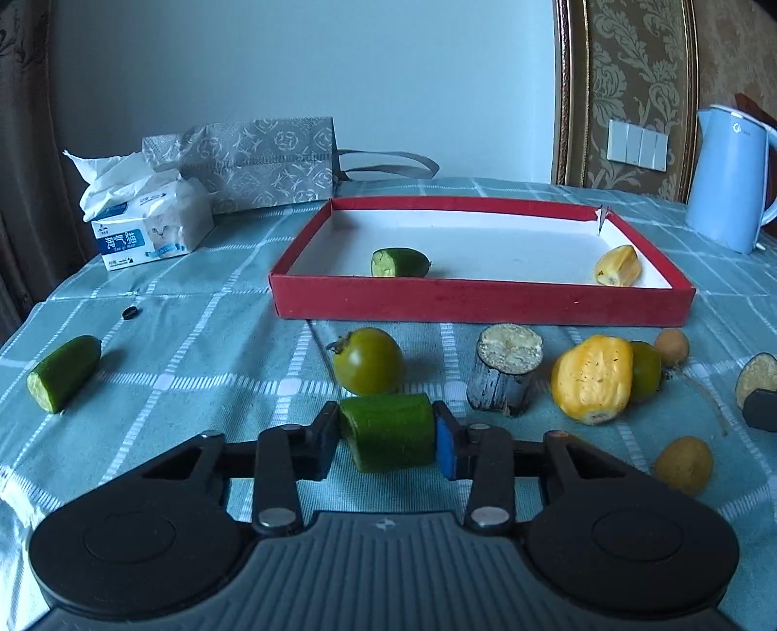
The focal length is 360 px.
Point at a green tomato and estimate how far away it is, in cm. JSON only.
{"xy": [368, 362], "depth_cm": 17.0}
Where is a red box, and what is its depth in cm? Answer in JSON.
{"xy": [486, 235], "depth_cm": 35.5}
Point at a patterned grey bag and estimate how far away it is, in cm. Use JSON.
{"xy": [260, 163], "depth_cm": 44.2}
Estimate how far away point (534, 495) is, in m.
0.129
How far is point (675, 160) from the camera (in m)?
0.582
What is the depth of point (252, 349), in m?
0.219
